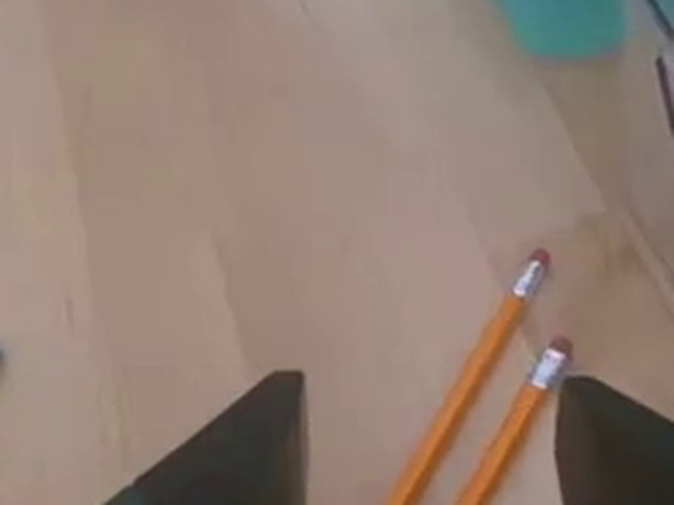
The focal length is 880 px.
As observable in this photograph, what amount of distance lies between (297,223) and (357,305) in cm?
4.3

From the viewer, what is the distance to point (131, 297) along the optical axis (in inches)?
12.94

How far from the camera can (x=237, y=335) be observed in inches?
12.31

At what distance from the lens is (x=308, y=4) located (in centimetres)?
39.0

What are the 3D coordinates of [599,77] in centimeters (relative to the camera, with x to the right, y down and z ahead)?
(10.2, -6.8, 34.2)

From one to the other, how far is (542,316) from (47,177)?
20.7 centimetres

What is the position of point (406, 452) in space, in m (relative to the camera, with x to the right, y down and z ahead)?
(0.022, 0.064, 0.280)

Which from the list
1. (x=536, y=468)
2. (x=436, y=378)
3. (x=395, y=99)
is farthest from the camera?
(x=395, y=99)

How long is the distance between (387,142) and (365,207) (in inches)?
1.21

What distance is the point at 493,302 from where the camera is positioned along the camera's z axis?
302mm

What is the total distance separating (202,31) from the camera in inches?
15.46

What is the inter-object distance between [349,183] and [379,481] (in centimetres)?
11.7

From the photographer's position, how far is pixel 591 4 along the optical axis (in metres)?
0.322

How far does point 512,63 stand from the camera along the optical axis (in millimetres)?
354

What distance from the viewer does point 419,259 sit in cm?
31.5

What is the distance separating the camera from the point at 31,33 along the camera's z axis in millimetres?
411

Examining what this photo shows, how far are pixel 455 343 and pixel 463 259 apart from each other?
3.3 centimetres

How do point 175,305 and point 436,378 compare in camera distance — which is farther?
point 175,305

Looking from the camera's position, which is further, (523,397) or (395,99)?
(395,99)

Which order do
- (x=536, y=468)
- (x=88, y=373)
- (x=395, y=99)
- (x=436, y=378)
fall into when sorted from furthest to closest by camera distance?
(x=395, y=99) → (x=88, y=373) → (x=436, y=378) → (x=536, y=468)

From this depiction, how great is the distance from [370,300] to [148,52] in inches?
6.41

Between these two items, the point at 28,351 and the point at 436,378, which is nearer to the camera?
the point at 436,378

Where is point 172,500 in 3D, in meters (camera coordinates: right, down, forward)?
(-0.014, 0.021, 0.072)
